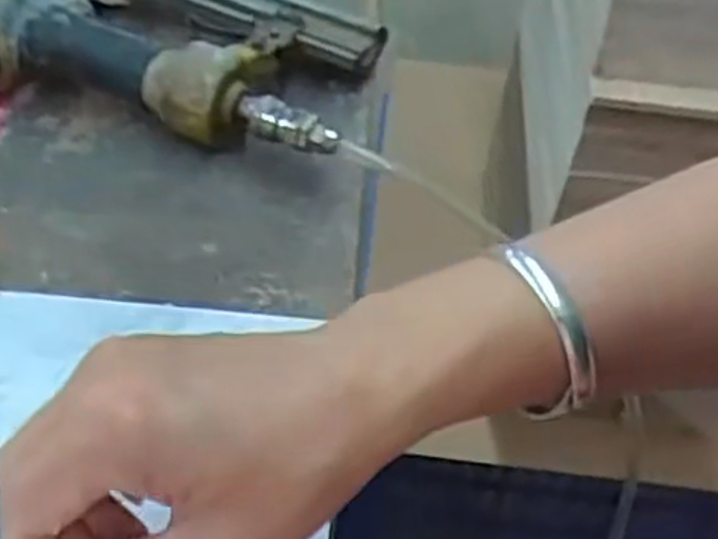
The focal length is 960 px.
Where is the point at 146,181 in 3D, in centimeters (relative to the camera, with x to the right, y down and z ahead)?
(-11.7, -4.8, 53.0)

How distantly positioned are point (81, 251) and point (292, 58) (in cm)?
17.8

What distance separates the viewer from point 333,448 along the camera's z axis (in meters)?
0.274

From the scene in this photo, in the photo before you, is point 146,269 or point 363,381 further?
point 146,269

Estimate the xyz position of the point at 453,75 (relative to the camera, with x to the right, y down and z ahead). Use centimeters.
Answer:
(10.6, -21.9, 110.4)

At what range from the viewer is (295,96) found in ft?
1.894

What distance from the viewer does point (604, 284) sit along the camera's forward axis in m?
0.307

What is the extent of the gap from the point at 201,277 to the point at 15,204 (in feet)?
0.373

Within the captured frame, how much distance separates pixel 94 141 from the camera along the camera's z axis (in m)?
0.549

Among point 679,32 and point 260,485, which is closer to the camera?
point 260,485

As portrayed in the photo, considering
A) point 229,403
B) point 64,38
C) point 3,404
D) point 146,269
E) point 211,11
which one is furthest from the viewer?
point 211,11

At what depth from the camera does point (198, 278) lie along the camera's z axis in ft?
1.569

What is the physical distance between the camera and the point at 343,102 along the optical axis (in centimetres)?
57.7

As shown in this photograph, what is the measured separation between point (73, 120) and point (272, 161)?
125mm

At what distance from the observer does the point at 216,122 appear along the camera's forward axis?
1.705 feet

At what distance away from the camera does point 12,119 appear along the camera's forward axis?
1.819ft

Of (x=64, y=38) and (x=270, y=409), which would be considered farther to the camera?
(x=64, y=38)

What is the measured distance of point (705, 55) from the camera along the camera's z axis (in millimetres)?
536

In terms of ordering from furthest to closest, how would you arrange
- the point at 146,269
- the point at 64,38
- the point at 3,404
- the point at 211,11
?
the point at 211,11
the point at 64,38
the point at 146,269
the point at 3,404

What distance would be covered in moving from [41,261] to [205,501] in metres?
0.253

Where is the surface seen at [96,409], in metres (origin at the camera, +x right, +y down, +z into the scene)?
(-0.071, 0.038, 0.258)

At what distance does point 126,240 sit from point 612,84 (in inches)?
11.03

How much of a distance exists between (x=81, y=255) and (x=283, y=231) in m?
0.104
